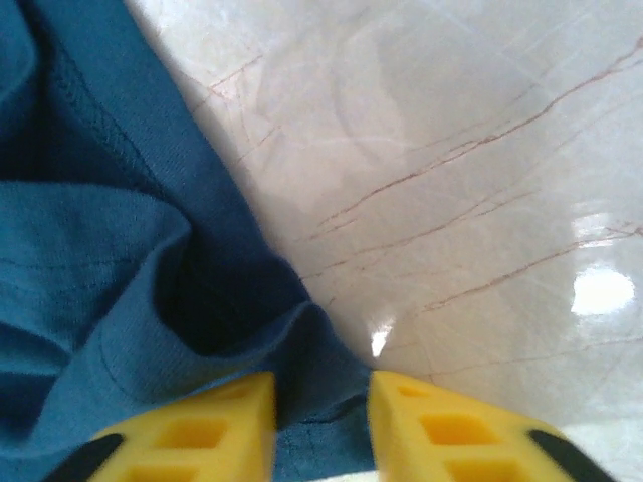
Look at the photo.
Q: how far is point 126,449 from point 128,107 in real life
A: About 6.4 centimeters.
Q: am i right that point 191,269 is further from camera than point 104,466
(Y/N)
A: Y.
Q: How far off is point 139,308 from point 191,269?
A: About 1.6 centimeters.
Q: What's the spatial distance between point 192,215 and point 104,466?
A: About 4.7 centimeters.
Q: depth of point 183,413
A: About 7.1 centimeters.
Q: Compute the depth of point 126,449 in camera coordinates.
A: About 6.0 centimeters.
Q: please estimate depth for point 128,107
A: About 8.1 centimeters.
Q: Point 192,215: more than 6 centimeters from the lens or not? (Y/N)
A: Y.
